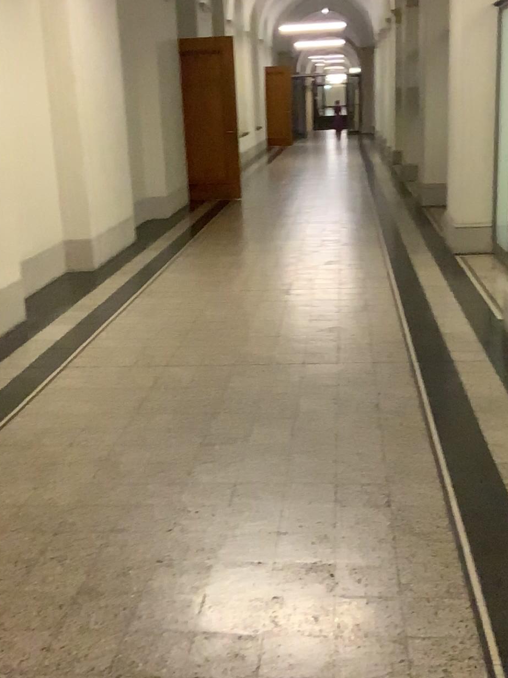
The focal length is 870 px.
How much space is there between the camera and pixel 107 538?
311 centimetres

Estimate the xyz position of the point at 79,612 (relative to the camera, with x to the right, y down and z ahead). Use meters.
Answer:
(-0.53, 0.83, 2.67)

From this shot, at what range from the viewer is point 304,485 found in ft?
11.4

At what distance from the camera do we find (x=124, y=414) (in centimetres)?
433

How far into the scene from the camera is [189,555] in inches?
117

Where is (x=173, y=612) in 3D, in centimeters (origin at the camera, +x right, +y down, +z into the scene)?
(-24, 82, 264)

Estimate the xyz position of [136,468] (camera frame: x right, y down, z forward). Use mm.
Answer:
(-493, 543, 3686)

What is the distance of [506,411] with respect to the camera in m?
4.13

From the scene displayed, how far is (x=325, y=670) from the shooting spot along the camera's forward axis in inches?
92.6

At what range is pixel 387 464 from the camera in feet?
11.9

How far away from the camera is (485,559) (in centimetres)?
284

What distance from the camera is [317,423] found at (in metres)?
4.10
